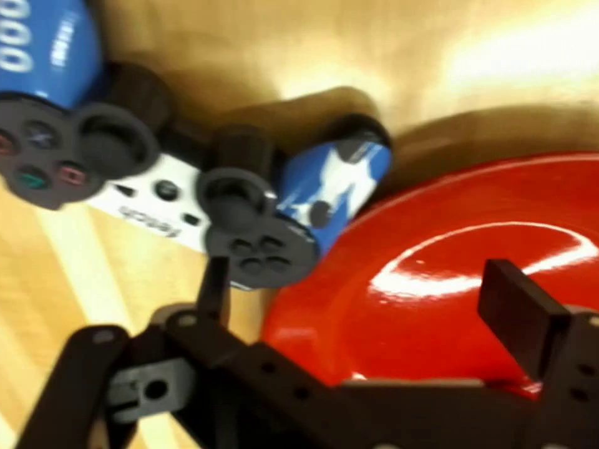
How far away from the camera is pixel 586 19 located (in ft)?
0.582

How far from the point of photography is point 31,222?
231mm

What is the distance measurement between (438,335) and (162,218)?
181 millimetres

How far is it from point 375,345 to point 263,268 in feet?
0.403

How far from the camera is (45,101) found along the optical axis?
14.1 cm

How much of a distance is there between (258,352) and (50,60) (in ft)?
0.379

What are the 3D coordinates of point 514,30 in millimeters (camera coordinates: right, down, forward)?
(81, -74, 178)

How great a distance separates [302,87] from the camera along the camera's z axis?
18.9cm

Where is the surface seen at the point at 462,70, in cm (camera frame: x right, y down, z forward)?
(6.5, -6.1, 18.7)

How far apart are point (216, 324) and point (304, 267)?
0.077 meters

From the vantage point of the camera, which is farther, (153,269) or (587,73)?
(153,269)

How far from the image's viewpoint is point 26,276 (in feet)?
0.838

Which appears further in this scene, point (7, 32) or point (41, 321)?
point (41, 321)

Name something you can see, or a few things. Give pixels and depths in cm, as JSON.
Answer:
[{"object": "shiny red plate", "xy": [420, 336], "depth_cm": 27.6}]

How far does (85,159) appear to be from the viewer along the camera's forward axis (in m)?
0.148

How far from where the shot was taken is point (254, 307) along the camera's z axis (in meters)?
0.267

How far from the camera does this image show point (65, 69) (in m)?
0.143

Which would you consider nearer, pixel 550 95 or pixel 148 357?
pixel 148 357
